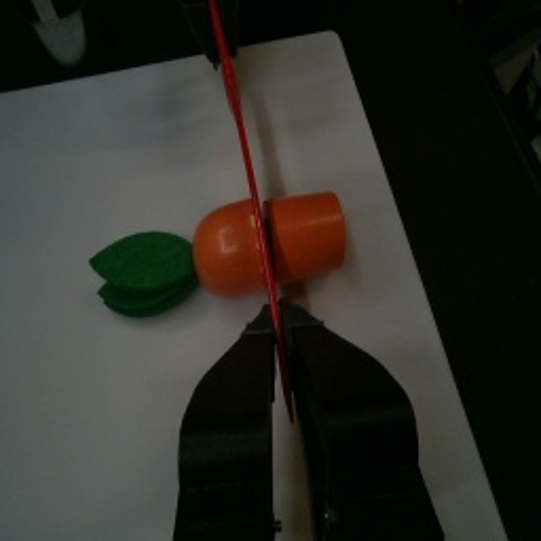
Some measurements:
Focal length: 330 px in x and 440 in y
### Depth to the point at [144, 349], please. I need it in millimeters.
188 millimeters

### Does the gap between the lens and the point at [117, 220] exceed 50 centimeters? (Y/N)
N

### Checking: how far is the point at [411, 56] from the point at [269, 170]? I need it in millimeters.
141 millimeters

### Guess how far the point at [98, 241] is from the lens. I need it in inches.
8.1 inches

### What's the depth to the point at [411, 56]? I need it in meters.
0.258 meters

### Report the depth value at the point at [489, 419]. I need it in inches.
7.1 inches

